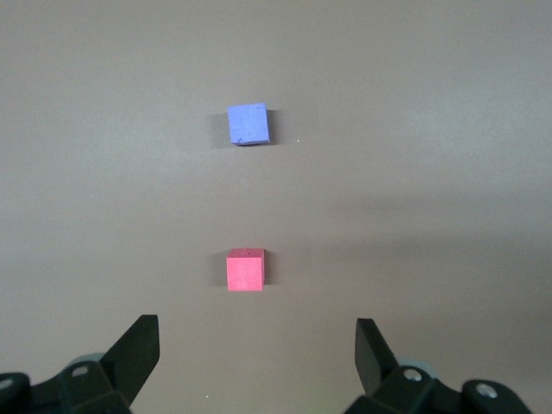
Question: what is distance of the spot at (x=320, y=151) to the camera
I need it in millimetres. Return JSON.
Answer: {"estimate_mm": 599}

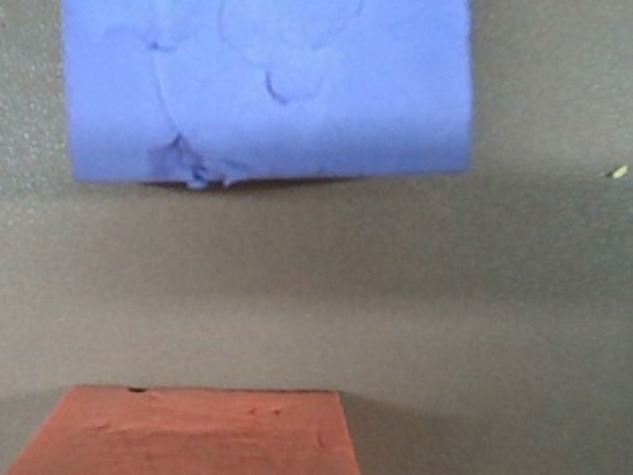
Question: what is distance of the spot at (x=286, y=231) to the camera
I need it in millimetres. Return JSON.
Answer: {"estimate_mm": 182}

